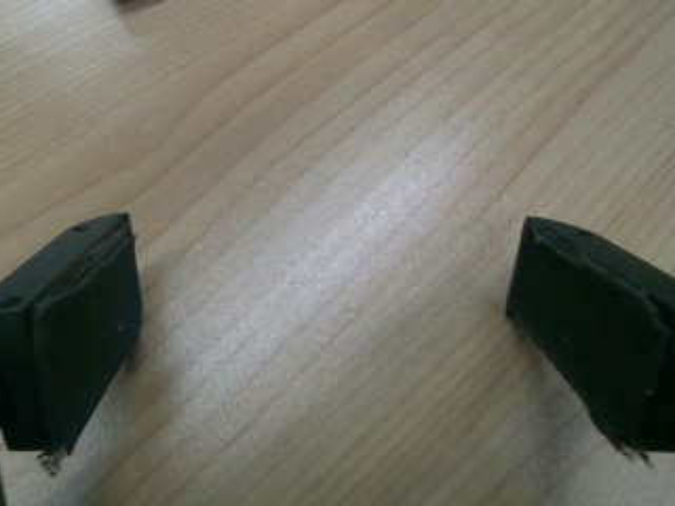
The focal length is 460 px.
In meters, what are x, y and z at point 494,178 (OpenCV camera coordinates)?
(0.041, -0.020, 0.123)

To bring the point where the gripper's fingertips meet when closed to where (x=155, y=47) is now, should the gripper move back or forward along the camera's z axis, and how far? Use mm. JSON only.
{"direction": "forward", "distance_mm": 18}

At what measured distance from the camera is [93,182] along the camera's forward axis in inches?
4.33

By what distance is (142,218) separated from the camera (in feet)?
0.353

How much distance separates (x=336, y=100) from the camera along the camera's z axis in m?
0.128

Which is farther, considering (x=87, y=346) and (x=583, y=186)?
(x=583, y=186)

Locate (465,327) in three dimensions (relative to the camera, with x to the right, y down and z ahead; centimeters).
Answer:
(2.8, 1.7, 10.6)

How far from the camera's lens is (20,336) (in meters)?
0.058

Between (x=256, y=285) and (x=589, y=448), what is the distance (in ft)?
0.254

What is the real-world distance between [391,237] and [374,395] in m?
0.038

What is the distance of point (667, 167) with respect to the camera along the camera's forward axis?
5.15 inches

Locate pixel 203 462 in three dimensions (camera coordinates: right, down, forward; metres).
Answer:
(-0.026, 0.041, 0.088)

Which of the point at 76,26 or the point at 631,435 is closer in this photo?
the point at 631,435

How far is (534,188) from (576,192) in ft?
0.036

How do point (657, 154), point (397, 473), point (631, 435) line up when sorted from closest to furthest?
point (631, 435)
point (397, 473)
point (657, 154)

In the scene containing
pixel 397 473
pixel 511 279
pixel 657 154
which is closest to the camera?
pixel 397 473

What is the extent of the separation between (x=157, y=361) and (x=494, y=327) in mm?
75

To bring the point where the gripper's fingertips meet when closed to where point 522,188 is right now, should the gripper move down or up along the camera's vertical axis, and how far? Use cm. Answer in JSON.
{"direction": "up", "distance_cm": 1.9}

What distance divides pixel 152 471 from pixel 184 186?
6.5 cm

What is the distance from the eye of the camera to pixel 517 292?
10.2 cm

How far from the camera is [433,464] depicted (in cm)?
9.3

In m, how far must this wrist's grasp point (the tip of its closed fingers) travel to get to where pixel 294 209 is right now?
0.016

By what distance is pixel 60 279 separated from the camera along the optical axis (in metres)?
0.065

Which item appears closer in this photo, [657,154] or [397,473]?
[397,473]

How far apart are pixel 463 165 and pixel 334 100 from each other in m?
0.039

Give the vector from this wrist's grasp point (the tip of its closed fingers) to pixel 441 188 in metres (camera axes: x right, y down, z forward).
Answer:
(0.027, -0.019, 0.008)

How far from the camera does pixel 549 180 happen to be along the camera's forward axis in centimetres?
12.5
